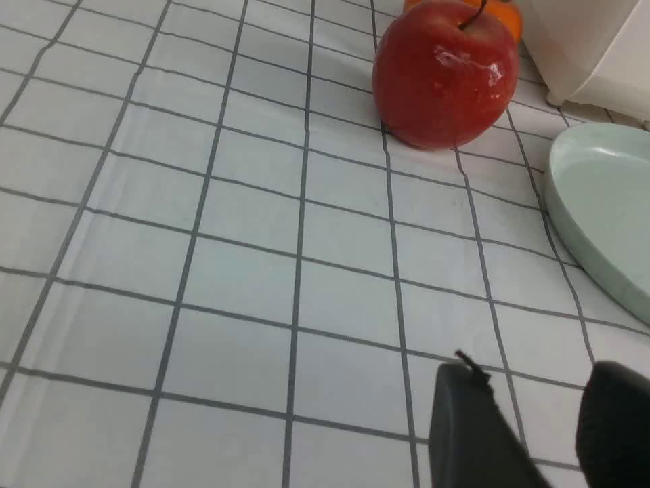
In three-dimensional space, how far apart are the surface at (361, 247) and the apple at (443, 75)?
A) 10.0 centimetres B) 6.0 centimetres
A
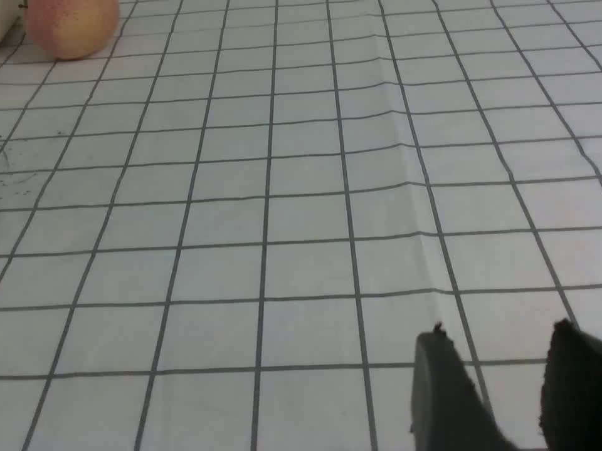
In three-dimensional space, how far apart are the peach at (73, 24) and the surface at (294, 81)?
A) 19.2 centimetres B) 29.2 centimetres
A
